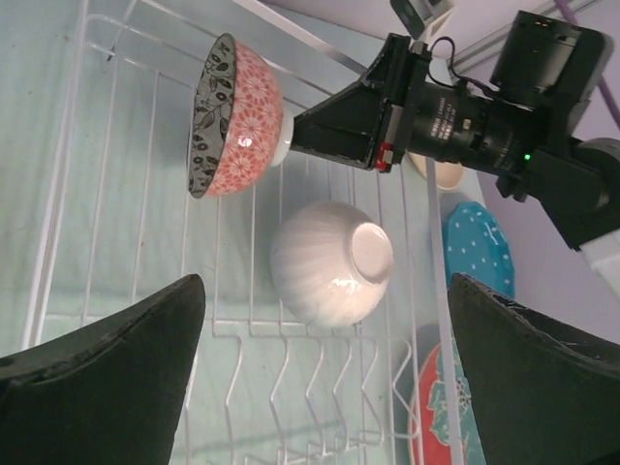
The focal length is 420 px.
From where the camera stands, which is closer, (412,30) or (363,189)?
(412,30)

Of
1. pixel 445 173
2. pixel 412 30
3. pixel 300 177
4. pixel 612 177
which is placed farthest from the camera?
pixel 445 173

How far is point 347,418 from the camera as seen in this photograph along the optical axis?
409mm

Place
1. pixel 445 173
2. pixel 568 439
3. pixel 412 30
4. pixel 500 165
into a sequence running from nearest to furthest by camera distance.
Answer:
pixel 568 439
pixel 500 165
pixel 412 30
pixel 445 173

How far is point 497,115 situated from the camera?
0.944ft

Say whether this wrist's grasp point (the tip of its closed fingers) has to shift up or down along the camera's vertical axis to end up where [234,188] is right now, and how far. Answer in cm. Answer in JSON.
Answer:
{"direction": "up", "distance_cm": 4.9}

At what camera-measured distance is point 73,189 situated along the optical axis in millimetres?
297

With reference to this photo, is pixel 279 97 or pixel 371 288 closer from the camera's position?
pixel 279 97

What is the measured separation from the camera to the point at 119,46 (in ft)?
1.114

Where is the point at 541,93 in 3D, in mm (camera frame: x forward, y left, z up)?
(277, -159, 96)

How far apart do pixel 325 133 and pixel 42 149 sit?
0.195 m

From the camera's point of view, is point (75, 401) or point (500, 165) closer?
point (75, 401)

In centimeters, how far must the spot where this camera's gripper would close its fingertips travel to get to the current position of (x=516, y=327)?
7.0

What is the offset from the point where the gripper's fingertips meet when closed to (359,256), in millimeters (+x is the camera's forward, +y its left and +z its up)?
(190, -35, -1)

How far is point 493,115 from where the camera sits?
0.288m

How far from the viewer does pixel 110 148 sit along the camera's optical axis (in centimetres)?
31.9

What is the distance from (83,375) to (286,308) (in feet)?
1.036

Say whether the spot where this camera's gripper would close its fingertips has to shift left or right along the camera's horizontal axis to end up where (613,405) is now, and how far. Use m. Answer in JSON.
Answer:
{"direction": "right", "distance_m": 0.040}

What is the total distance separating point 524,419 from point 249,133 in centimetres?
22.2

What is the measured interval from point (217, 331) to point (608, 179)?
303mm

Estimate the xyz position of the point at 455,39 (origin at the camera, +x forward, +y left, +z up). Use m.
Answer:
(0.668, -0.239, 0.317)

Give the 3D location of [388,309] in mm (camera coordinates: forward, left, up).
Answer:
(484, -93, -90)

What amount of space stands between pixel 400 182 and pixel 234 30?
27.3cm

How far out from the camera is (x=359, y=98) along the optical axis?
29.8cm

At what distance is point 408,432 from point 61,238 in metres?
0.393

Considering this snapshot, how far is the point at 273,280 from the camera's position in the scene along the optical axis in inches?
15.25

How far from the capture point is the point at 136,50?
34.8 cm
